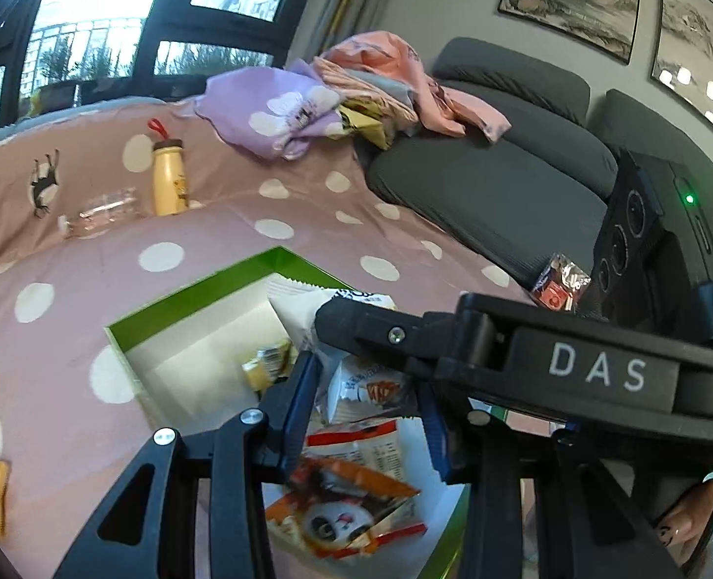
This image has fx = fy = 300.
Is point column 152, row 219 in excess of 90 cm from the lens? no
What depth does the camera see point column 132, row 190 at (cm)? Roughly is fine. Looks like 40 cm.
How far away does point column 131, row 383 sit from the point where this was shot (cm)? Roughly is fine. It's 20 cm away.
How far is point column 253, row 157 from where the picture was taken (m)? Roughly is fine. About 0.55 m from the camera.
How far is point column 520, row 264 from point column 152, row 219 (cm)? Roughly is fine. Around 76 cm, point to point.
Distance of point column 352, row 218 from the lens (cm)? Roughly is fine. 63 cm or so.
